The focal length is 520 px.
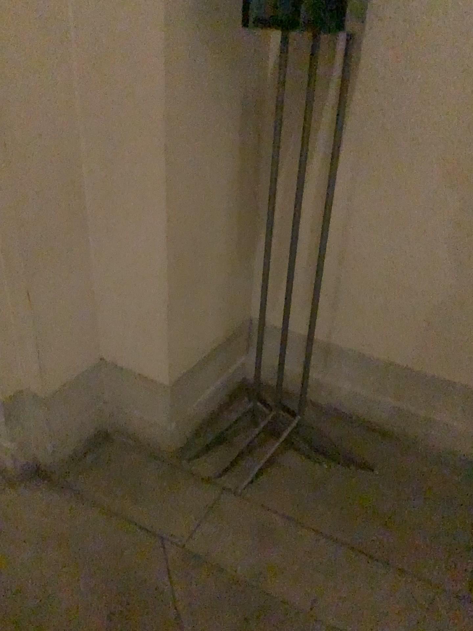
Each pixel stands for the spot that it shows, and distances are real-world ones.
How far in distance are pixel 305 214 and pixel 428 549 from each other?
119 centimetres

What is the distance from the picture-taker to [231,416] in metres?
2.06

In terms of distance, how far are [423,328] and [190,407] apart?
91cm

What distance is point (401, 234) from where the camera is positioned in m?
1.79

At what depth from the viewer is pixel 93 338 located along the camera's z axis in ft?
6.11

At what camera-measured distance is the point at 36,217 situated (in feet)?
4.81

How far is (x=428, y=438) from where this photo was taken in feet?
6.67

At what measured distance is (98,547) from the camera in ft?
5.15

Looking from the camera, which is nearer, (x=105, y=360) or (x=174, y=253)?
(x=174, y=253)

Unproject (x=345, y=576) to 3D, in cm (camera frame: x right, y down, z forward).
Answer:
(32, 78, 153)

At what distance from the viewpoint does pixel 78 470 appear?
183 cm

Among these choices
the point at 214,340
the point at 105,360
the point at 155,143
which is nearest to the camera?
the point at 155,143

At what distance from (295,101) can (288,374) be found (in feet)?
3.59

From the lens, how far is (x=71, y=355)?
5.68 ft

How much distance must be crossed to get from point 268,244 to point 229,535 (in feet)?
3.37

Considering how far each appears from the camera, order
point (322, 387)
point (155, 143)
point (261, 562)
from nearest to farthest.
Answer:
1. point (155, 143)
2. point (261, 562)
3. point (322, 387)

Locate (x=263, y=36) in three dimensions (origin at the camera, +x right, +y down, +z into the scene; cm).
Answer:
(8, -79, 151)

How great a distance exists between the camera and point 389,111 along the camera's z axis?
64.8 inches

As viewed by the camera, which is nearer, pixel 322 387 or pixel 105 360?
pixel 105 360

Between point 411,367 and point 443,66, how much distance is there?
1031 mm

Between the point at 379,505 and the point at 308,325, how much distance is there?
2.15 ft

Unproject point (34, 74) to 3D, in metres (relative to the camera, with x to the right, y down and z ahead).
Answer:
(-0.51, -0.60, 1.33)

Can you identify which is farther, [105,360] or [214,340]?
[214,340]
